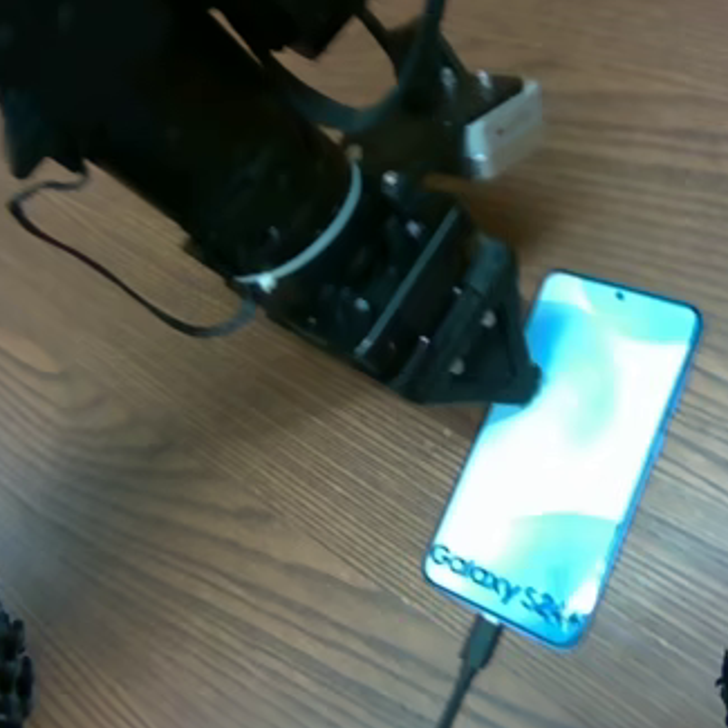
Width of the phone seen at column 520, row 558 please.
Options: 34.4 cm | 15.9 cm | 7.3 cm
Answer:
7.3 cm
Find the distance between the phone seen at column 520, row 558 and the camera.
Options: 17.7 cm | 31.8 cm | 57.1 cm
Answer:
31.8 cm
